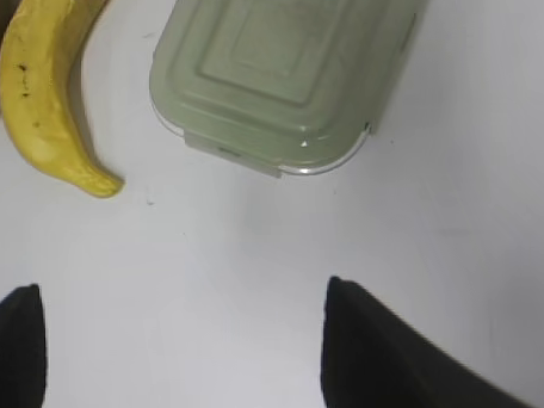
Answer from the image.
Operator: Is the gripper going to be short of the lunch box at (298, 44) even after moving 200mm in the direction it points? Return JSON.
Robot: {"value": false}
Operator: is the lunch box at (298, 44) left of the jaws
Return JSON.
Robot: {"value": false}
